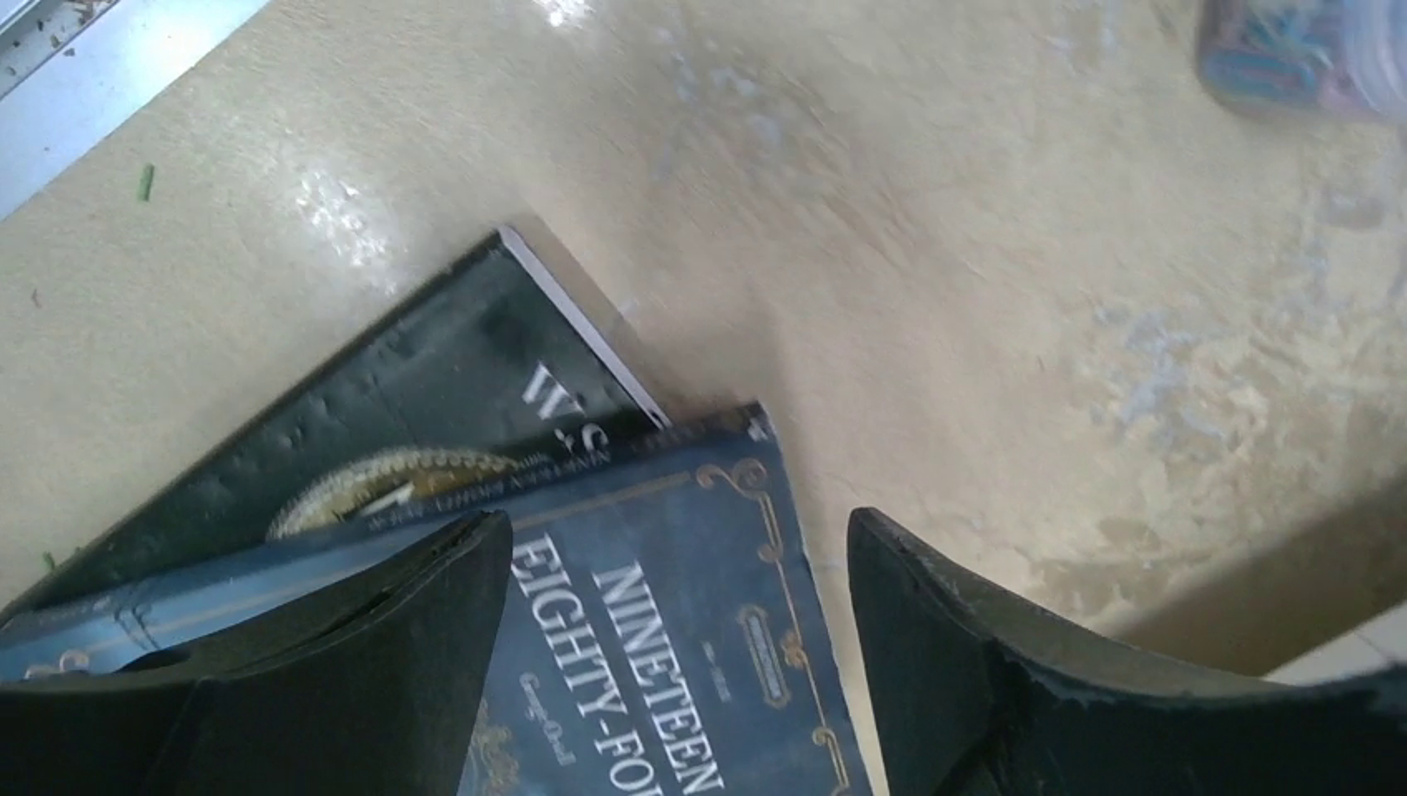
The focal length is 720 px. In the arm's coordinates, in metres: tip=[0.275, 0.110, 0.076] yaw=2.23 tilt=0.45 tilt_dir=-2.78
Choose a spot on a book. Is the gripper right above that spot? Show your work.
Book: pixel (661, 692)
Going straight down, the gripper lands at: (663, 448)
Error right in the image ≈ -0.003 m
Error up in the image ≈ -0.077 m
Image right, in the arm's axes = (cos(yaw), sin(yaw)) = (cos(2.23), sin(2.23)) = (-0.612, 0.790)
Image up, in the arm's axes = (-sin(yaw), cos(yaw)) = (-0.790, -0.612)
Move = error right * image right + error up * image up = -0.003 * (-0.612, 0.790) + (-0.077) * (-0.790, -0.612) = (0.063, 0.045) m
New position = tip + move = (0.275, 0.110) + (0.063, 0.045) = (0.338, 0.155) m
Distance to move = sqrt(0.063^2 + 0.045^2) = 0.077 m
Lined up (within 0.02 m)? 0.077 >= 0.02, so no
